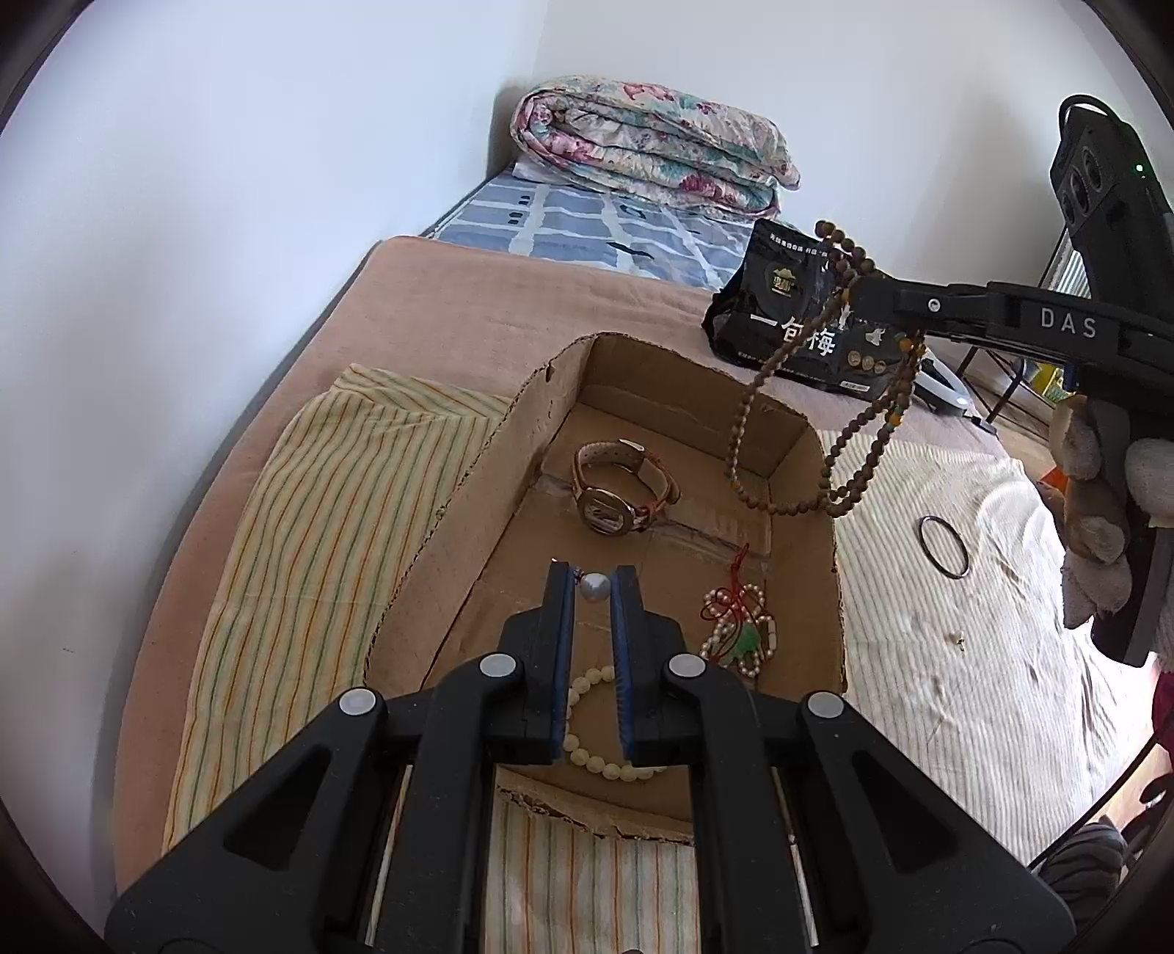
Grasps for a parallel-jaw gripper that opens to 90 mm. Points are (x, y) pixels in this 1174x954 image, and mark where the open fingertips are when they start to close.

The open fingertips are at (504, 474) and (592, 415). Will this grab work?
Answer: No

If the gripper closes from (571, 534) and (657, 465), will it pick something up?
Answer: Yes

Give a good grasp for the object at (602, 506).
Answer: [[553, 467], [685, 522]]

